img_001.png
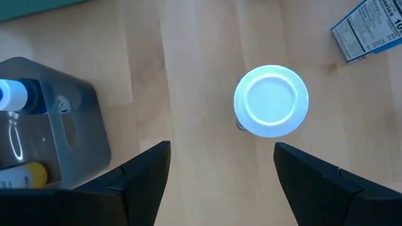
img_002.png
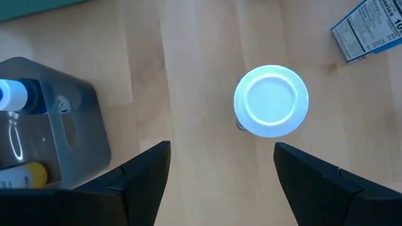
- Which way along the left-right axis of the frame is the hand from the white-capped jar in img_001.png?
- Left.
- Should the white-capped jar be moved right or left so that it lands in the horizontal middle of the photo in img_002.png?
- Left.
